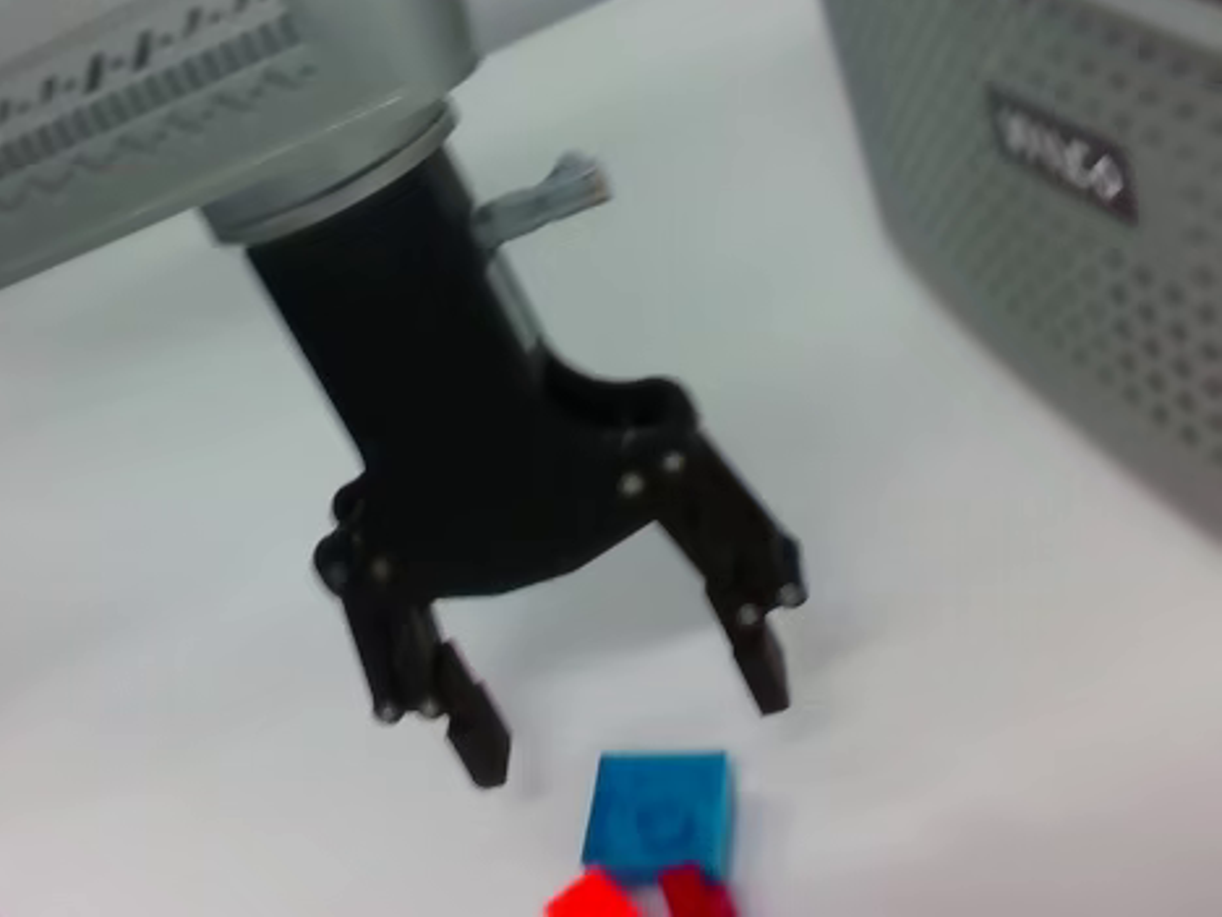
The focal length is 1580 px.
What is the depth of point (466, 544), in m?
0.345
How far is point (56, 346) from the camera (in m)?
0.696
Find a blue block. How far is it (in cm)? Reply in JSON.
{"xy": [661, 811], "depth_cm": 36.9}
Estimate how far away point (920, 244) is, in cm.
48.8
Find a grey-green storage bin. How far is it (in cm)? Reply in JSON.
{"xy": [1050, 40], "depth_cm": 34.4}
